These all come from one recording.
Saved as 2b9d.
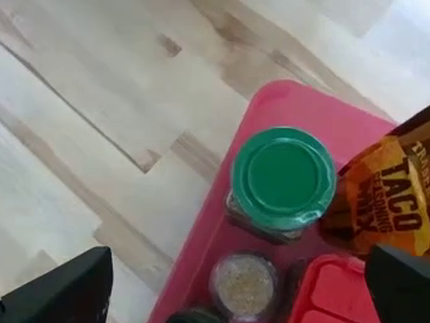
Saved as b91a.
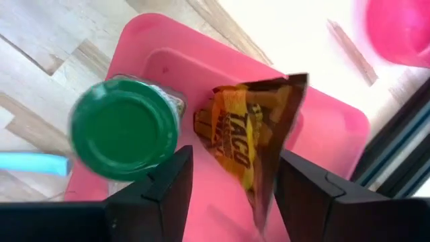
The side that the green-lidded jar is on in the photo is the left.
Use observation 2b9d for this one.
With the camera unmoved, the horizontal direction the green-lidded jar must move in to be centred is left.
